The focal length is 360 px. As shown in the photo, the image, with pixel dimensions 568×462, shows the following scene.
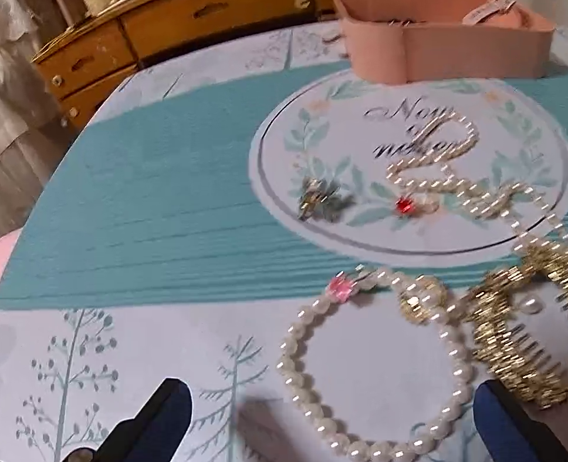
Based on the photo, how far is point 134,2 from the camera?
0.742 metres

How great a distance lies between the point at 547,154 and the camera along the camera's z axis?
0.168m

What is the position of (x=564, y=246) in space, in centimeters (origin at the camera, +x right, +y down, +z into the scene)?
(12.8, 0.2, 12.9)

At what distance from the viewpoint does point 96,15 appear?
2.759 ft

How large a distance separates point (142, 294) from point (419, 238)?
0.456ft

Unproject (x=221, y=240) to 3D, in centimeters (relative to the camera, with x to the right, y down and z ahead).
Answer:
(-3.2, 0.4, 18.4)

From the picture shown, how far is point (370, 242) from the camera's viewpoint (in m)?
0.159

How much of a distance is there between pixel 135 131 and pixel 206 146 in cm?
10.3

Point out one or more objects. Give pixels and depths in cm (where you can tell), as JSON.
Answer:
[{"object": "pearl bracelet", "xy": [371, 449]}, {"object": "long pearl necklace", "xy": [454, 180]}, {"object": "small silver brooch", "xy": [322, 200], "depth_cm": 17.7}]

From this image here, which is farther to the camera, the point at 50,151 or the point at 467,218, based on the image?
the point at 50,151

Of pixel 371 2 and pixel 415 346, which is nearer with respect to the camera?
pixel 415 346

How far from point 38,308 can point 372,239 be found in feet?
0.695

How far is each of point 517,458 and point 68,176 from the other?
369 mm

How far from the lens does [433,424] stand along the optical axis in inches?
4.03

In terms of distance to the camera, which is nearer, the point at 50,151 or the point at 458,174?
the point at 458,174

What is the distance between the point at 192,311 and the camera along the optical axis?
160 mm

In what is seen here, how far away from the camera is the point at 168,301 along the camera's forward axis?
0.168 m

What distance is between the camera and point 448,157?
0.181m
